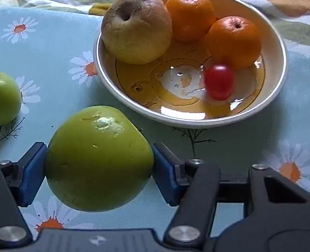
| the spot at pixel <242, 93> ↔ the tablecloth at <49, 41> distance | 24.2 centimeters |
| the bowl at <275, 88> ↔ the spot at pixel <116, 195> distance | 19.0 centimeters |
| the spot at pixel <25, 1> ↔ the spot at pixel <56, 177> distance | 78.6 centimeters |
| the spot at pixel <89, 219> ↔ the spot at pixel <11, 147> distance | 10.9 centimeters |
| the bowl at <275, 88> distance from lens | 25.1 centimeters |
